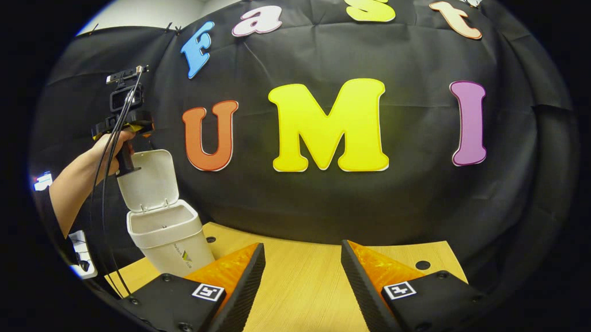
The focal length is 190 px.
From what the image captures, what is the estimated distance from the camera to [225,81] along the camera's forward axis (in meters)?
0.620

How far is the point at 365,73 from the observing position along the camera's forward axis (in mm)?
452

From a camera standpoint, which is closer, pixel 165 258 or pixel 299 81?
pixel 165 258

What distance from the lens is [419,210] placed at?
478mm

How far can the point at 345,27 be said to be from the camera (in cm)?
44.3

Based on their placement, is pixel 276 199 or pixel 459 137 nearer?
pixel 459 137

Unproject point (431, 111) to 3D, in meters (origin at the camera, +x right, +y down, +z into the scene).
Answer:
(0.385, -0.174, 0.398)

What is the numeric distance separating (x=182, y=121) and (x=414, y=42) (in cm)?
101.6

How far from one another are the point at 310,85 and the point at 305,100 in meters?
0.058

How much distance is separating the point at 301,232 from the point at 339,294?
1.016 feet

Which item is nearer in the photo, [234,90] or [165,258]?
[165,258]

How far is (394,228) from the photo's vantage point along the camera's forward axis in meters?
0.529

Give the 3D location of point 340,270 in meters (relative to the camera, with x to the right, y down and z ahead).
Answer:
(0.140, 0.389, 0.497)

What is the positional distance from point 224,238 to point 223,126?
53.2cm

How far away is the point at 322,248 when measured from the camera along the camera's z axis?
62.7 cm

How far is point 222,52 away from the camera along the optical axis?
0.607 metres

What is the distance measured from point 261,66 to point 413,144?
579mm

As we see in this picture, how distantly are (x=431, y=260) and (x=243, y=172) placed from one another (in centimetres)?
77.5

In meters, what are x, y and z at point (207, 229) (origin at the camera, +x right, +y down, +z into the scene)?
(-0.430, 0.352, 0.774)

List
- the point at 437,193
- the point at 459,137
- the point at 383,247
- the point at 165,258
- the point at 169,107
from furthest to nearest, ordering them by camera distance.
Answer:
the point at 169,107, the point at 383,247, the point at 437,193, the point at 459,137, the point at 165,258

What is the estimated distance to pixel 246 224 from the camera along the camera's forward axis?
727 mm

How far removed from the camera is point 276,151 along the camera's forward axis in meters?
0.587

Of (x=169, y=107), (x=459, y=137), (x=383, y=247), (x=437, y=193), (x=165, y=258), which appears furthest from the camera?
(x=169, y=107)
